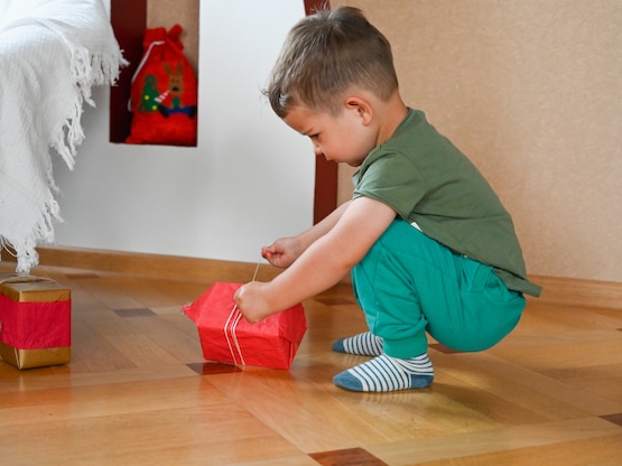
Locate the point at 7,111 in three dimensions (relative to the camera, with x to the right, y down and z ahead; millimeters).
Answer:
(-490, -196, 1390)

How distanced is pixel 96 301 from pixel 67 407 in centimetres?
68

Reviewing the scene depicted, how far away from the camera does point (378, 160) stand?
119 cm

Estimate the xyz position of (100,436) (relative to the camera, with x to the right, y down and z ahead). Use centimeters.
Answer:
(-25, 24, 101)

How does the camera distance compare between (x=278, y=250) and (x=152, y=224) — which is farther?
(x=152, y=224)

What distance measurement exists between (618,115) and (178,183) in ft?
3.33

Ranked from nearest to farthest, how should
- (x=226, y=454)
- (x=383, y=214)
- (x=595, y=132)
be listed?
(x=226, y=454) < (x=383, y=214) < (x=595, y=132)

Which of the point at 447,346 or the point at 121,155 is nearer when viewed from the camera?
the point at 447,346

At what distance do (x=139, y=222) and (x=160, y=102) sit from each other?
299 millimetres

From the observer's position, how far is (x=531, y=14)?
75.3 inches

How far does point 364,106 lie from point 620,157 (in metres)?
0.92

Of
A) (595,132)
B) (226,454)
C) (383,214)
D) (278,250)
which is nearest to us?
(226,454)

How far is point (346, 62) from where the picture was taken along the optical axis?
1194mm

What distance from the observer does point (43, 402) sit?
1.13 m

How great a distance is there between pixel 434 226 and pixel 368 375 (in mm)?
233

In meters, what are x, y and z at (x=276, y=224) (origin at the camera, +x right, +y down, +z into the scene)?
(-0.08, -0.02, 2.01)

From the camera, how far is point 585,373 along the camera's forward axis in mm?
1371

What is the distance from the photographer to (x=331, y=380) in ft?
4.21

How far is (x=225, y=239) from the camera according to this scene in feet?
6.72

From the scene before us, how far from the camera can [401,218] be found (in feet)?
3.98

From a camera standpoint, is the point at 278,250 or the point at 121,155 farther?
the point at 121,155

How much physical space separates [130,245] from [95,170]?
0.20 m

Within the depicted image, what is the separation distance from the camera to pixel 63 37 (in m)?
1.56
